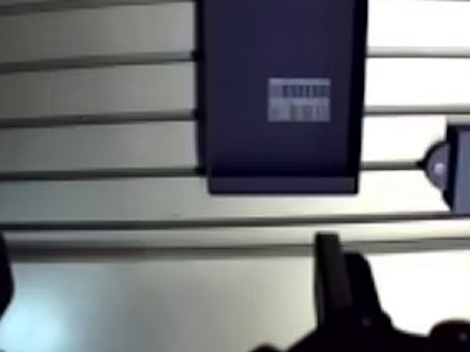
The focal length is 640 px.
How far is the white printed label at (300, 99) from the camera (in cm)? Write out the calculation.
Actual span ~ 5.0 cm
Opposite edges: (268, 99), (330, 99)
Apparent span = 330 - 268 = 62 px
Depth = focal length * actual span / apparent span = 640 * 5.0 / 62 = 51.6 cm
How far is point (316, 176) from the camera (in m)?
0.531
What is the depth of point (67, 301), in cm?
57.3
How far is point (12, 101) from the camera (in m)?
0.517
